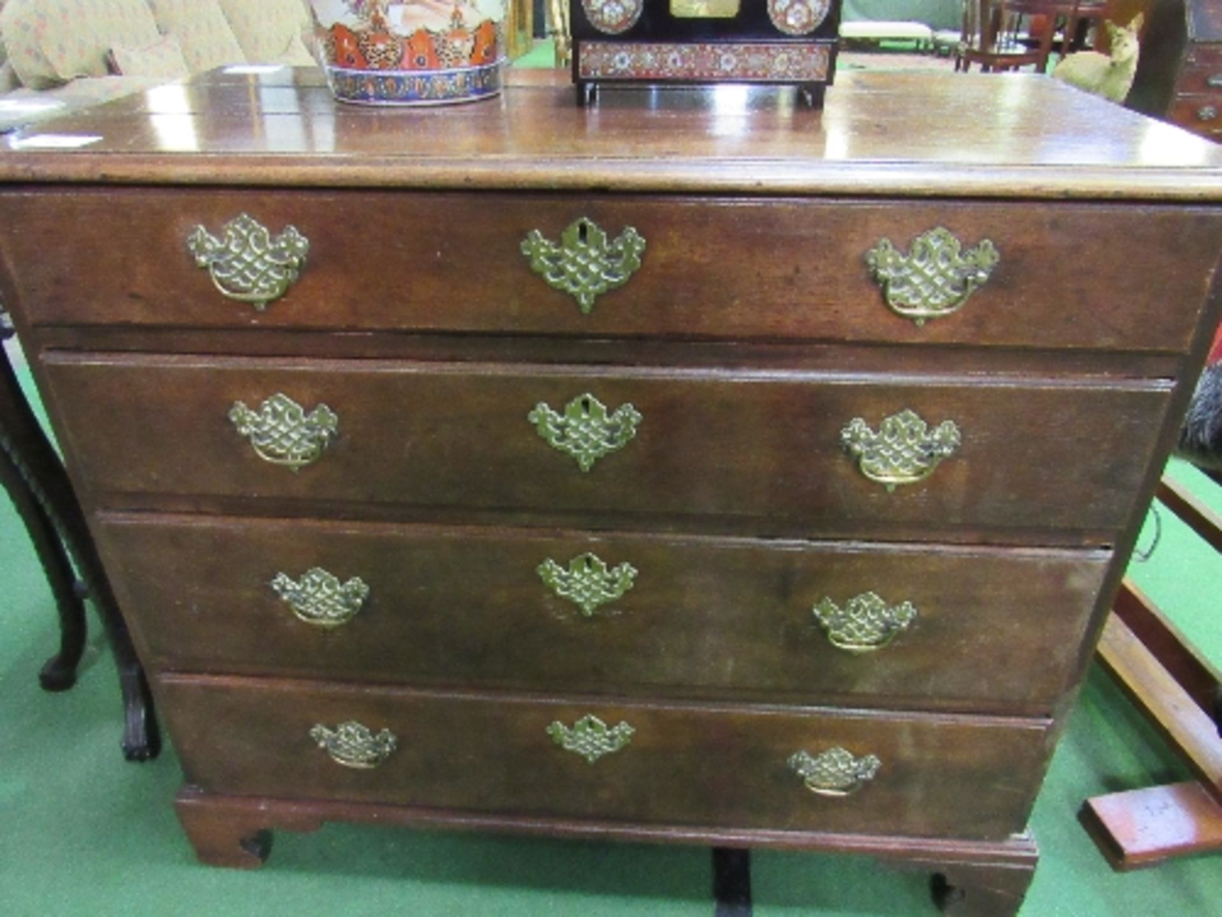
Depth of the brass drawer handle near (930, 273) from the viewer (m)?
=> approx. 0.886 m
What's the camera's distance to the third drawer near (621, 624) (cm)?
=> approx. 106.5 cm
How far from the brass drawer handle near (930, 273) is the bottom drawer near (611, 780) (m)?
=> approx. 0.588 m
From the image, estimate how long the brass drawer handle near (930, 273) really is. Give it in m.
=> approx. 0.095 m
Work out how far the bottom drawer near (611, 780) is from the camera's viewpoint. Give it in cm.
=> approx. 116.8 cm
